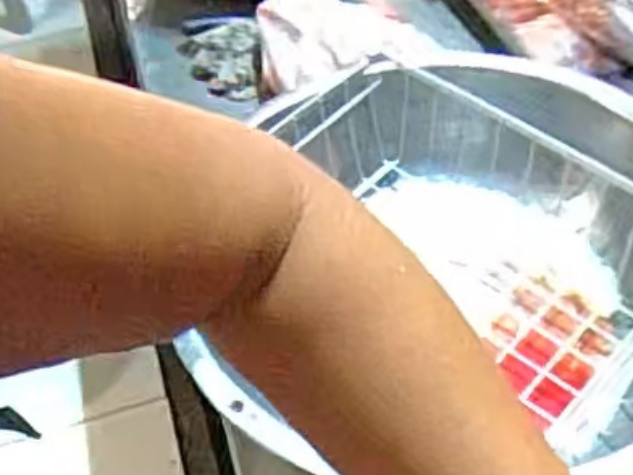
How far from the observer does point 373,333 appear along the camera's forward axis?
33.9cm

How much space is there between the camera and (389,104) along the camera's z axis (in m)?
0.87

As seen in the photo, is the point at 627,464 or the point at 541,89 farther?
the point at 541,89

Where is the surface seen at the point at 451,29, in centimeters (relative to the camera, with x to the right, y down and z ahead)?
(16.6, -25.6, 113.1)

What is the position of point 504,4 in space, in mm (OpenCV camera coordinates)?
(222, -275, 1081)

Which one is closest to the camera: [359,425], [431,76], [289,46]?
[359,425]

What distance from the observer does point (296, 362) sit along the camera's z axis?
345 mm

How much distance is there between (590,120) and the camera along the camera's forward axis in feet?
2.73

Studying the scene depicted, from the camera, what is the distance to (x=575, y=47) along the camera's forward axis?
1.02 m

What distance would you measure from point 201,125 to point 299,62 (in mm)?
698

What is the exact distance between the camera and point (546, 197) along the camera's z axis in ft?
2.89

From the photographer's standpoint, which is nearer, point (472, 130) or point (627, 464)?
point (627, 464)

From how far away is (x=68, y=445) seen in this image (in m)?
1.51

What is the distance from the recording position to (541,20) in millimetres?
1046

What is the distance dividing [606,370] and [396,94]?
0.30m

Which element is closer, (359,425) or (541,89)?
(359,425)

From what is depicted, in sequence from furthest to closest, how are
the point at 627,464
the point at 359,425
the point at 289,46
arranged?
the point at 289,46 → the point at 627,464 → the point at 359,425

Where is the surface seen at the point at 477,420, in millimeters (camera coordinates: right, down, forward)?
(58, 65, 338)

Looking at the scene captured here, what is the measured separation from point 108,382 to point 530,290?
2.899ft

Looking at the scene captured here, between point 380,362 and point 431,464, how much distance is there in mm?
39

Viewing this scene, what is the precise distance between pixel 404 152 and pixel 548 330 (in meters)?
0.23

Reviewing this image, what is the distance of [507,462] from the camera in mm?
336

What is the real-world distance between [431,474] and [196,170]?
0.14 m
